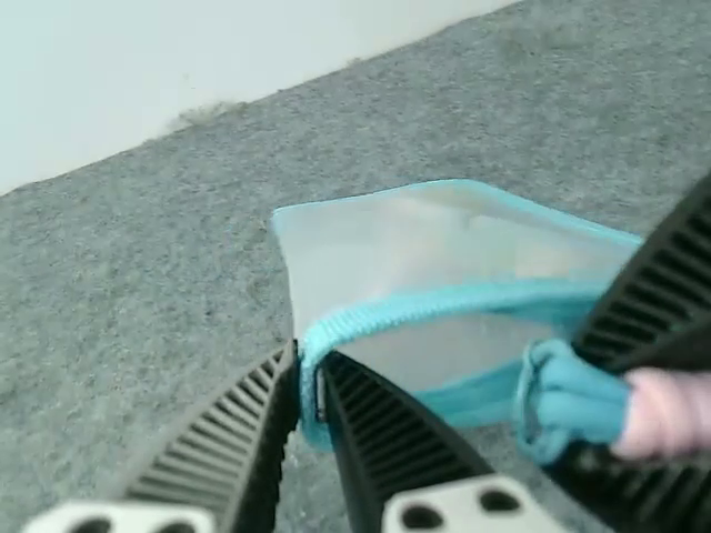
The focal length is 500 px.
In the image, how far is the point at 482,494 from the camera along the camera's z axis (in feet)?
0.241

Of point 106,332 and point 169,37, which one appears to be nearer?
point 106,332

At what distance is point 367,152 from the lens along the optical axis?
315 millimetres

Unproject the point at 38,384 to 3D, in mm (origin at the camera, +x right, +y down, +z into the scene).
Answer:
(-159, 58, 253)

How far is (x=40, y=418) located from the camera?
0.240 metres

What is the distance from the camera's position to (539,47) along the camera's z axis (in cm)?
34.4

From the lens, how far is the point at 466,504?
71 mm

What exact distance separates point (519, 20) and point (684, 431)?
13.72 inches

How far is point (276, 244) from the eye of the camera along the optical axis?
281 millimetres

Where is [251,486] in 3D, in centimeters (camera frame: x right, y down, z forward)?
(-1.6, 3.5, 8.1)

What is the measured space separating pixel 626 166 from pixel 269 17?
0.266m

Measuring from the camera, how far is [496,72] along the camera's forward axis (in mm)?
337

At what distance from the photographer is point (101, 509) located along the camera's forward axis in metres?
0.073

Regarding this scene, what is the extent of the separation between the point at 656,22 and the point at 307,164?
25.4 centimetres

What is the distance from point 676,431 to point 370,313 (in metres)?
0.068

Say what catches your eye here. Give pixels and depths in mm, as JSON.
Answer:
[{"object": "pouch", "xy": [446, 249], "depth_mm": 240}]

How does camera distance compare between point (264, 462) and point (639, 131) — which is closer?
point (264, 462)

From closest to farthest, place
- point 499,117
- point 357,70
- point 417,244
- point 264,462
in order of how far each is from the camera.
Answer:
point 264,462 → point 417,244 → point 499,117 → point 357,70
